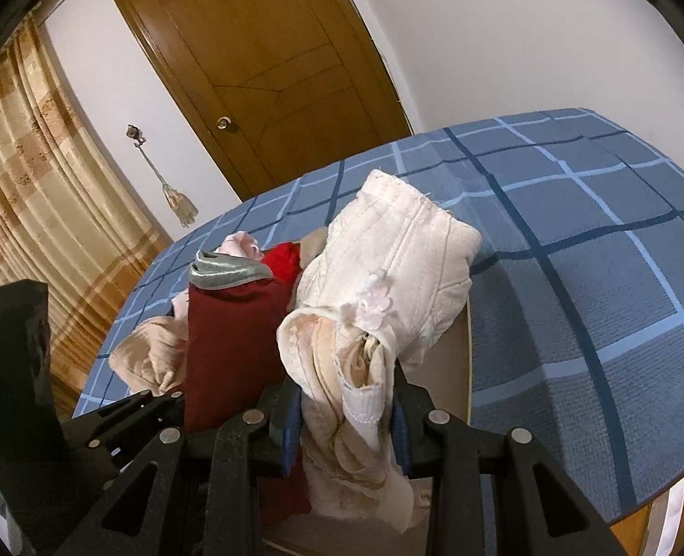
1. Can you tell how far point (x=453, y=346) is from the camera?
Approx. 0.170m
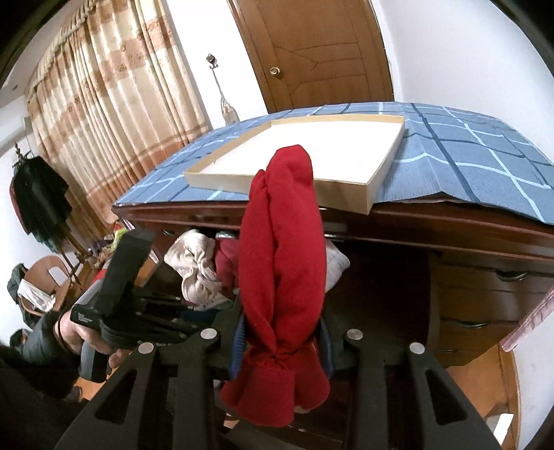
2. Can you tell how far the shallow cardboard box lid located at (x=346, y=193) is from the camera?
Approx. 0.168m
